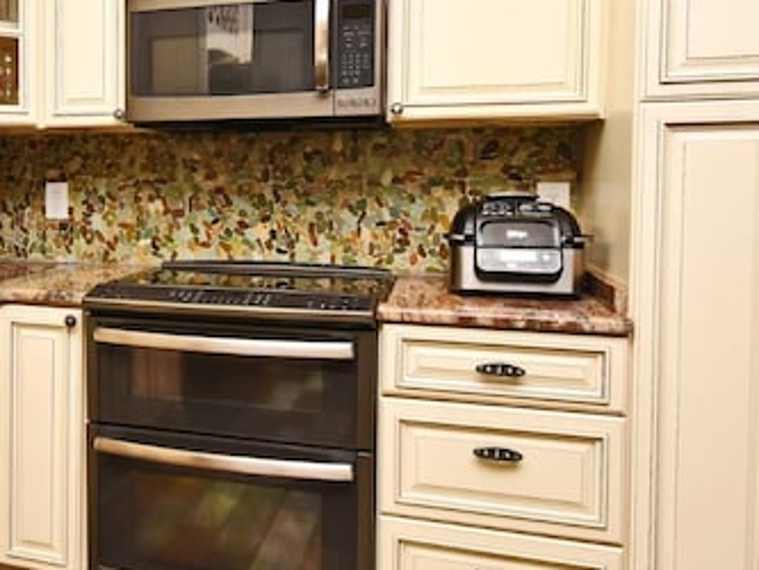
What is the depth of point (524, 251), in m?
1.75
